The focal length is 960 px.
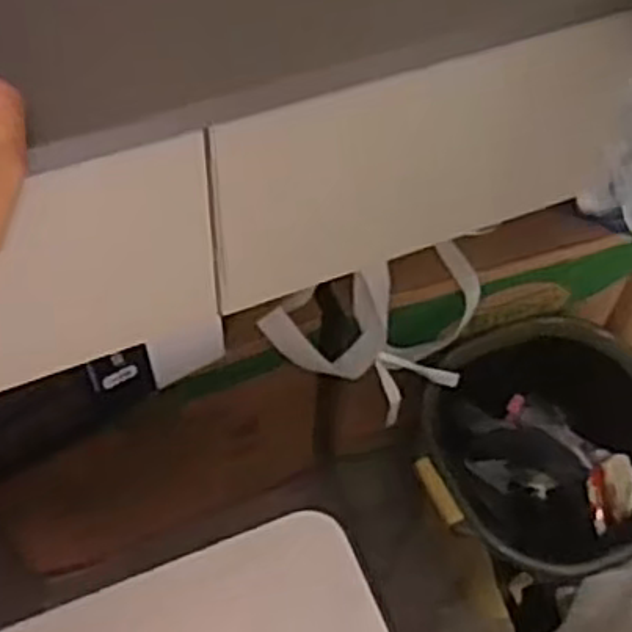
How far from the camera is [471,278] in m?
0.869

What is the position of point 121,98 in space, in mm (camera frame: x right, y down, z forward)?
(-112, -125, 545)

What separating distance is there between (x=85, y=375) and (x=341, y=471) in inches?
19.09

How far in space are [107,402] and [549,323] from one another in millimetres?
448

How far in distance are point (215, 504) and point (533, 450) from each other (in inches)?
14.47

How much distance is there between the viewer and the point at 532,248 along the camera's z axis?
33.63 inches

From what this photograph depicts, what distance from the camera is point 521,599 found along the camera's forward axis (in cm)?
91.5

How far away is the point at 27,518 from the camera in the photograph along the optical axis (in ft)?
2.959

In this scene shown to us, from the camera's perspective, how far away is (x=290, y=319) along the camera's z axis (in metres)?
0.831

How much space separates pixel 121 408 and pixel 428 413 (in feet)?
0.953

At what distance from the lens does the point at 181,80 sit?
21.49 inches

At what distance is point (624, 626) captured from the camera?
1.066 metres

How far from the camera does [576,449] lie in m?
0.961

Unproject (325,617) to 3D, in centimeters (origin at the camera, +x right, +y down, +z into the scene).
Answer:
(0.6, 19.0, 62.8)

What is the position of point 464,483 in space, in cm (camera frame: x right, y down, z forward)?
(13.7, 15.3, 89.8)

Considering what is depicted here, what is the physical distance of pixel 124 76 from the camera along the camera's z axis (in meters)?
0.542

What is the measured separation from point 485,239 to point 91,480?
0.425 meters
